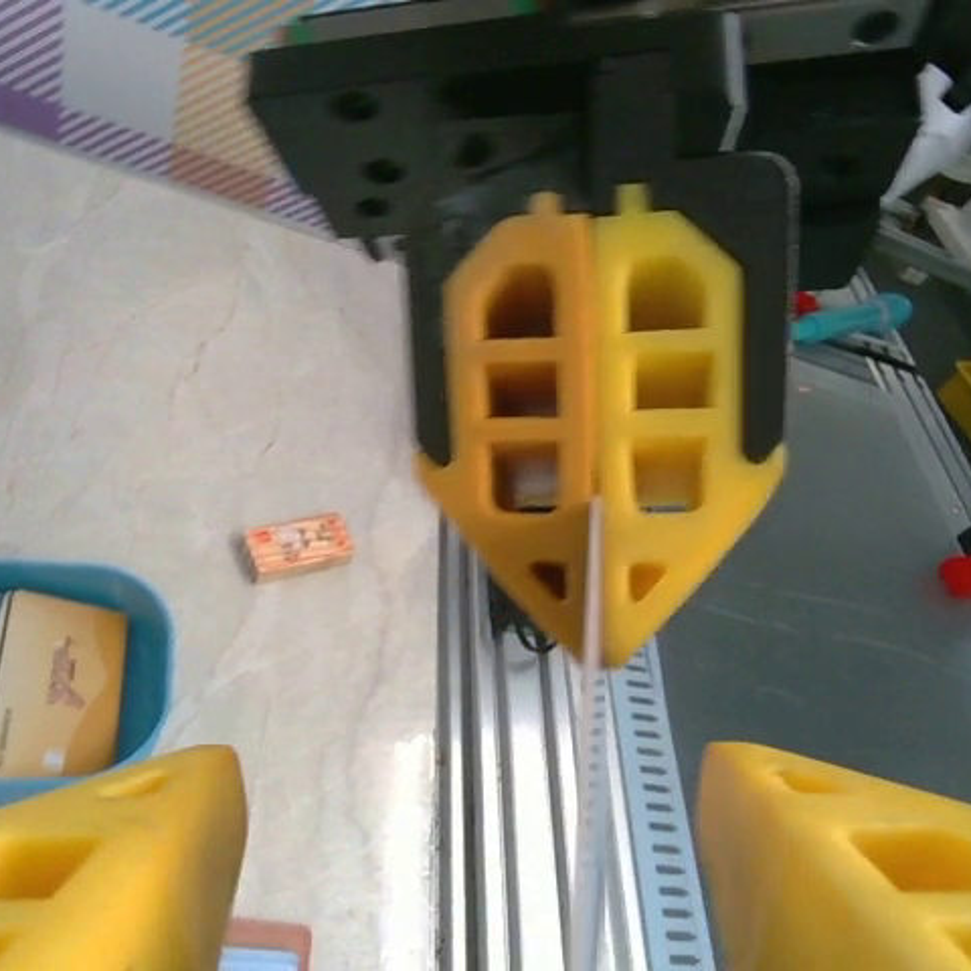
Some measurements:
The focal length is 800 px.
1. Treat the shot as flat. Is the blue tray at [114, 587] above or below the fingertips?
above
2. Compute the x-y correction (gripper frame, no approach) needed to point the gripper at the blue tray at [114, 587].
0.167 metres to the left, 0.135 metres down
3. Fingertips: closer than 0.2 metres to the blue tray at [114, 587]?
no
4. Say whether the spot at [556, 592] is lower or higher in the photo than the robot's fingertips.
higher
